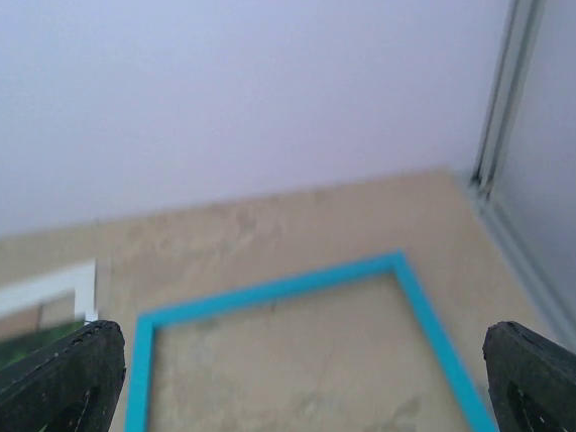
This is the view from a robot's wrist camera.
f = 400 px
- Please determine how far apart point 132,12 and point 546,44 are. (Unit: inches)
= 18.9
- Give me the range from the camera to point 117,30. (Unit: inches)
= 18.2
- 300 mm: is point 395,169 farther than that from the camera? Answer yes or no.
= Yes.
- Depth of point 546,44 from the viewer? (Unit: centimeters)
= 44.1
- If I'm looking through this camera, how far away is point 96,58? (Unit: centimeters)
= 48.2
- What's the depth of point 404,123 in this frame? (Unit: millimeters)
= 574
